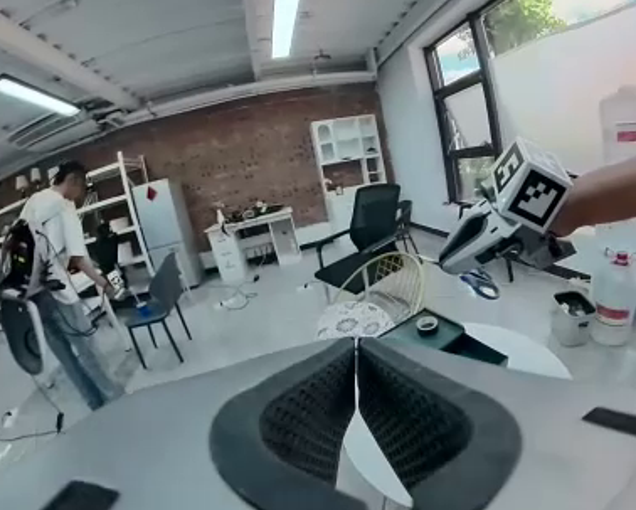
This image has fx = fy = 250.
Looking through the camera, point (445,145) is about 123.5 inches away.
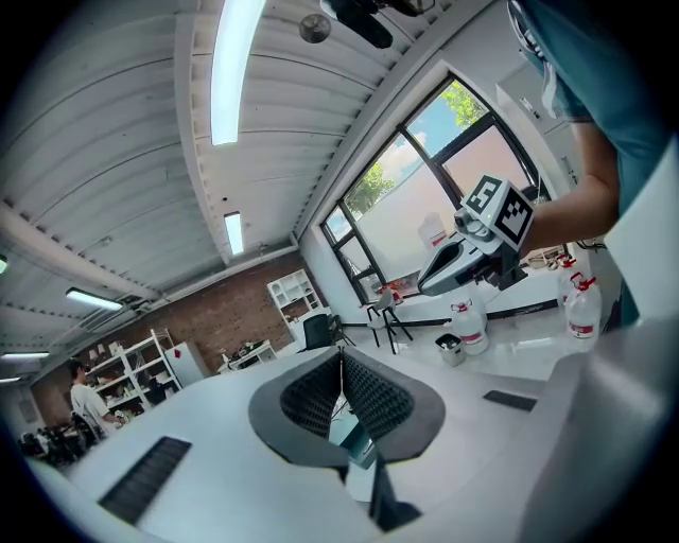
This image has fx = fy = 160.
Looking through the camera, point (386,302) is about 93.1 inches away.
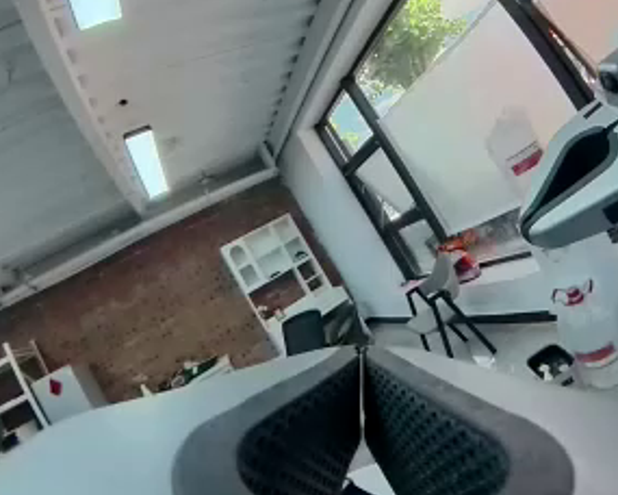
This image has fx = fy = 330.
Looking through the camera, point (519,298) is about 90.7 inches away.
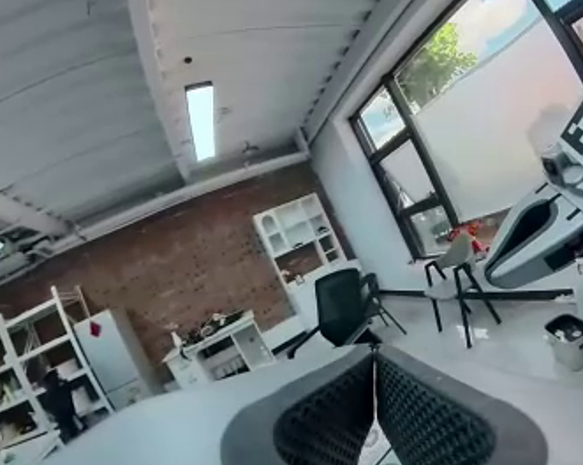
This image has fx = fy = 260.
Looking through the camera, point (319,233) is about 169.0 inches away.
